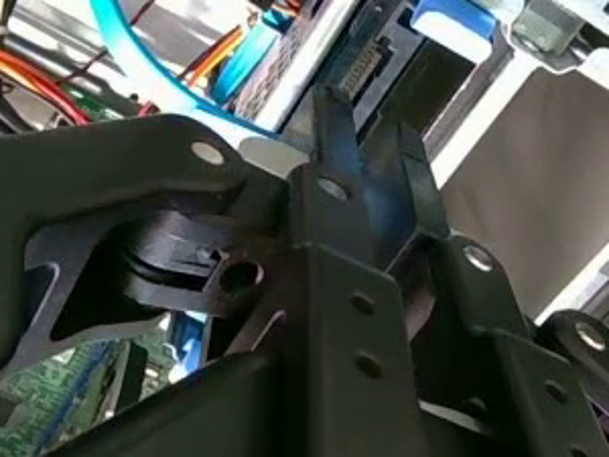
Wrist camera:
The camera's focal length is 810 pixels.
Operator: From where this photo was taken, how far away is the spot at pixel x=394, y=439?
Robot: Roughly 8cm.
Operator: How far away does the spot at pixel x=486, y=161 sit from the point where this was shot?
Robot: Roughly 31cm.
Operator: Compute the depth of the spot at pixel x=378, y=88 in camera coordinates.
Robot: Roughly 17cm.
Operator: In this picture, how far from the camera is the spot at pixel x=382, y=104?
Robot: Roughly 18cm.
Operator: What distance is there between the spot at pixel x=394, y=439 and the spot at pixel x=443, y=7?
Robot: Roughly 10cm.
